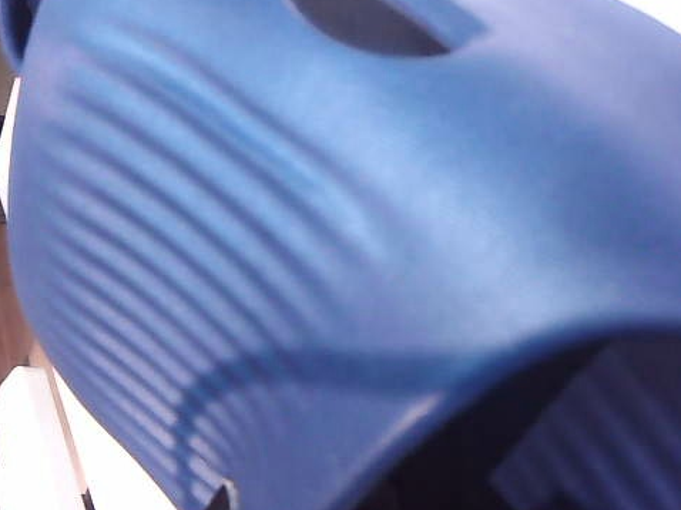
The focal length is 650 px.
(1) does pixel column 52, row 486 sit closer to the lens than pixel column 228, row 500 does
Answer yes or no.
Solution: No.
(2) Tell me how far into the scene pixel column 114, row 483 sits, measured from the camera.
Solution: ~36.4 centimetres.
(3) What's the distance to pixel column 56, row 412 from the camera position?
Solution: ~55.4 centimetres.
